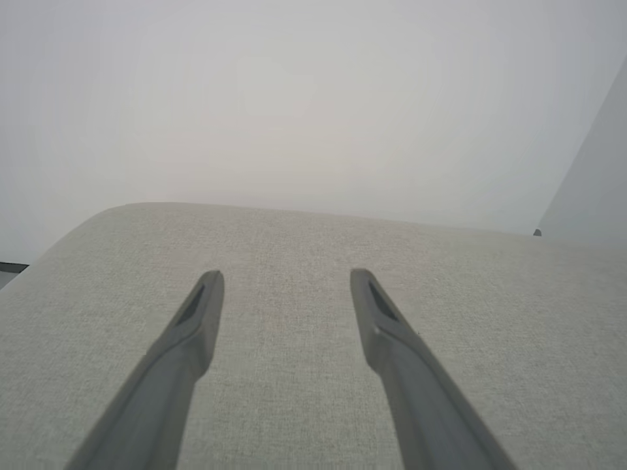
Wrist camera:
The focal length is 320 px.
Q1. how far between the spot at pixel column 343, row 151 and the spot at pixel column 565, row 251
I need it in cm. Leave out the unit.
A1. 41.8

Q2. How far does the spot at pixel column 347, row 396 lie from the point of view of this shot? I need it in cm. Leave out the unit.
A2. 23.5

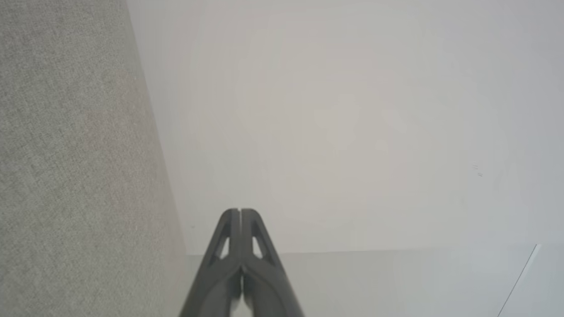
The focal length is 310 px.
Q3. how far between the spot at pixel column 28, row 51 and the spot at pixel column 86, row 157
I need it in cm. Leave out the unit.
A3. 8.0

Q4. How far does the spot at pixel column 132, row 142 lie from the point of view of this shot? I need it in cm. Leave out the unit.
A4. 30.0

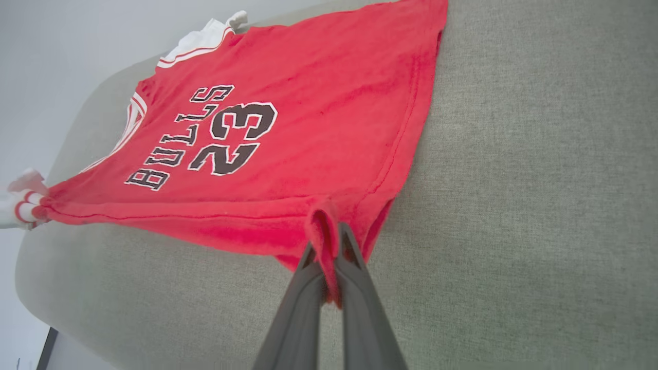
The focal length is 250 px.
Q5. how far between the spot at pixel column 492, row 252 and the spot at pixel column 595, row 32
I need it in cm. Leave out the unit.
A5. 19.2

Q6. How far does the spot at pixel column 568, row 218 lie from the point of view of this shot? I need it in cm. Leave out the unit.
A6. 14.8

